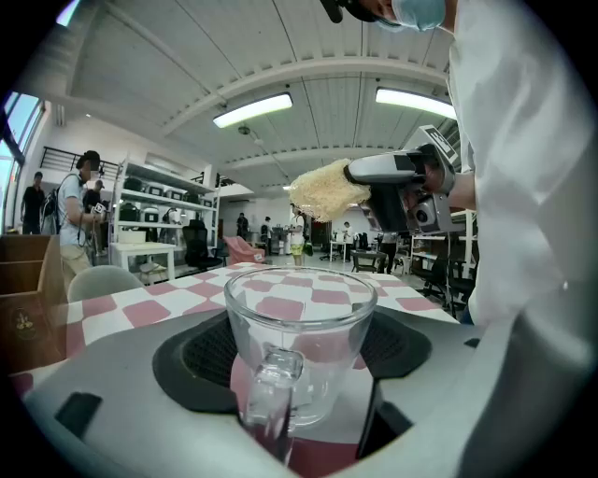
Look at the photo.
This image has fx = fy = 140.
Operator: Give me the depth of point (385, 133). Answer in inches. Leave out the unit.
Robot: 80.5
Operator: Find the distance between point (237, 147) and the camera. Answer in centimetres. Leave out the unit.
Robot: 273.7
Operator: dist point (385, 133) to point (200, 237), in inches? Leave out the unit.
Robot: 153.2
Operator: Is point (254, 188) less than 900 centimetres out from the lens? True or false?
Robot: True.
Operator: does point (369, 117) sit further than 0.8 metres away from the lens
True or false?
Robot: True.
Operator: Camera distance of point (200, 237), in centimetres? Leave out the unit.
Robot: 217.8
